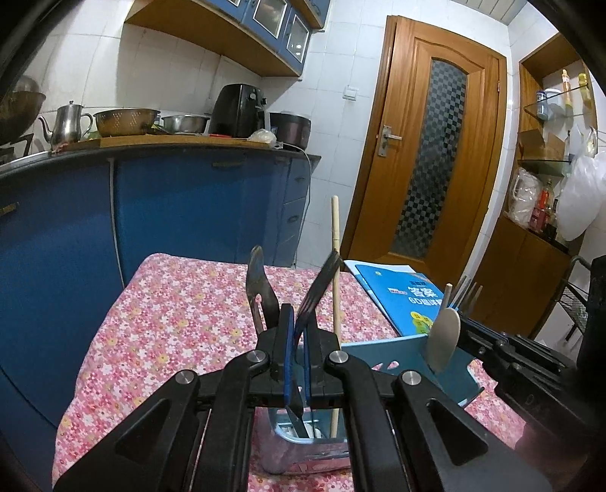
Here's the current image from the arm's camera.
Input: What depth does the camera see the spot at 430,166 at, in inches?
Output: 44.4 inches
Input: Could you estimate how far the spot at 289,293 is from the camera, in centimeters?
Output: 35.7 centimeters
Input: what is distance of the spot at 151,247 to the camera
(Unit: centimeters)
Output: 45.8 centimeters
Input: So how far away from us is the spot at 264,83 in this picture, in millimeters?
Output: 1286 millimeters
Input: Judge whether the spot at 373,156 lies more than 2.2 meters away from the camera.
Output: no
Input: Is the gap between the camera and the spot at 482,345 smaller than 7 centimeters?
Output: no
